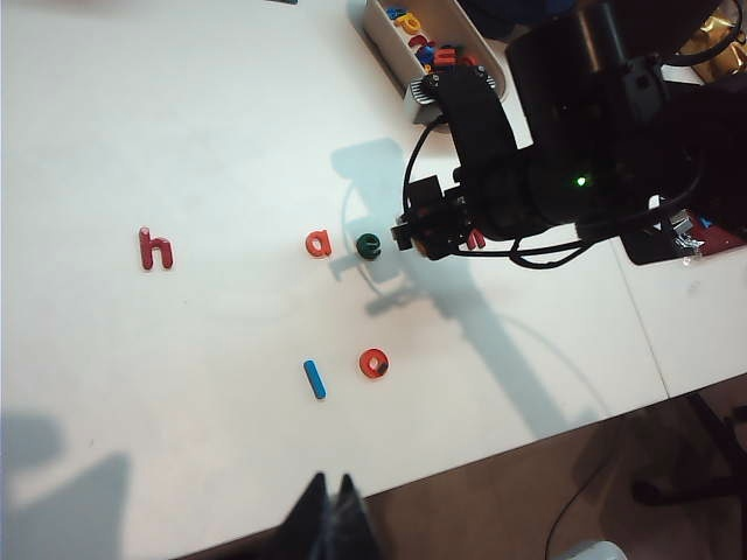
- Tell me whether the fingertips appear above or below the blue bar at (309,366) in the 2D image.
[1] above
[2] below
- 2
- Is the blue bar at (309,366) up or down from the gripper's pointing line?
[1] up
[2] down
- 2
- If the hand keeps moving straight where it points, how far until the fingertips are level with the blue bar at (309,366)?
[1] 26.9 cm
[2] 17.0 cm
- 1
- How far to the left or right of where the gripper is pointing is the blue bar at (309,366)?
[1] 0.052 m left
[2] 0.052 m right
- 1
